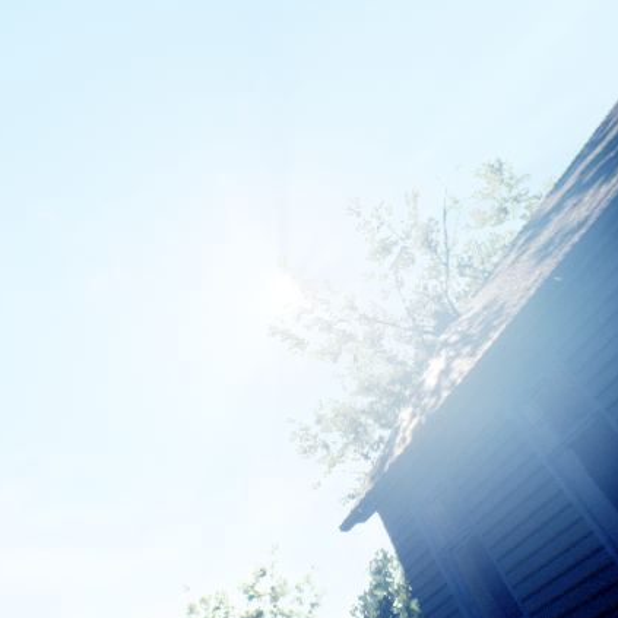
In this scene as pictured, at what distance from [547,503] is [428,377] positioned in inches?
193

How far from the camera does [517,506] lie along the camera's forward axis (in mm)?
5587

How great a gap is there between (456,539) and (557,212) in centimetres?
557

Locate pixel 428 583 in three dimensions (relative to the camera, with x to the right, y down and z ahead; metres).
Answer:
(1.84, 4.14, 6.82)

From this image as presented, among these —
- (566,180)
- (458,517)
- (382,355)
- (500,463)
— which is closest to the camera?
(500,463)

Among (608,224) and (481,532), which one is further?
(481,532)

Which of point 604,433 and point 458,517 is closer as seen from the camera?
point 604,433

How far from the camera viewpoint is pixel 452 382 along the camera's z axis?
675 cm

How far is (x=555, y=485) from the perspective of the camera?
5.17 meters

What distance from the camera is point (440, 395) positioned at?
7004 mm

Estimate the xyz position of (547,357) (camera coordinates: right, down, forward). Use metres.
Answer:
(2.93, 0.59, 5.37)

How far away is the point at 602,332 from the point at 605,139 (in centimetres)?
487

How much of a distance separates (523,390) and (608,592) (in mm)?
2281

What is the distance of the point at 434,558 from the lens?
6.74 meters

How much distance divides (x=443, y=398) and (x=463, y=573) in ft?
10.6

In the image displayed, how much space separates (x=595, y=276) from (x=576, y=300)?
337mm

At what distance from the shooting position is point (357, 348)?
25138mm

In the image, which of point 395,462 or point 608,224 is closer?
point 608,224

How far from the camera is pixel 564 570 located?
5.01 metres

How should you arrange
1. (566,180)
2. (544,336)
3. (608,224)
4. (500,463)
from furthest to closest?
(566,180) > (500,463) > (544,336) > (608,224)

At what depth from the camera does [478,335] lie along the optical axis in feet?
23.7

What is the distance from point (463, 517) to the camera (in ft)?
22.0

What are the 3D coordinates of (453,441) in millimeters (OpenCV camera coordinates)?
(2145, 1943, 6574)
